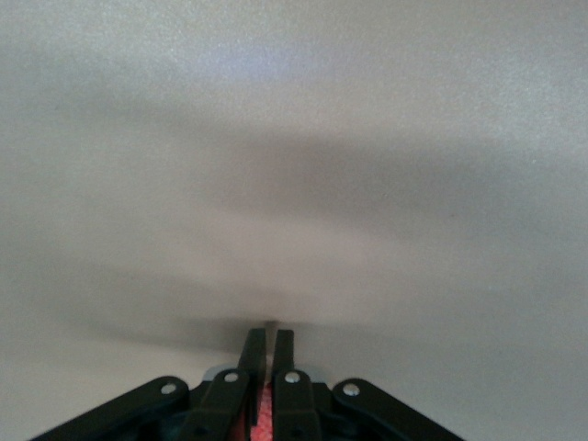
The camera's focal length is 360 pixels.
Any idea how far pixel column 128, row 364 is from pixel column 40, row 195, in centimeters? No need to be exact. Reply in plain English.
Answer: Straight-line distance, pixel column 128, row 364 to pixel column 40, row 195: 9 centimeters.
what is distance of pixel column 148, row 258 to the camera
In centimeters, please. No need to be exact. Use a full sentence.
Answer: The distance from the camera to pixel column 148, row 258 is 15 centimeters.
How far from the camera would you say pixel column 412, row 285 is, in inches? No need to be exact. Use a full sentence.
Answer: Pixel column 412, row 285 has a depth from the camera of 6 inches.
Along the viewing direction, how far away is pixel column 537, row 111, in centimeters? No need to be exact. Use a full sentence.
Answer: The estimated depth of pixel column 537, row 111 from the camera is 13 centimeters.
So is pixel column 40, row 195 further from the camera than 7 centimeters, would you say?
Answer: Yes
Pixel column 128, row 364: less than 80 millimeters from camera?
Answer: No
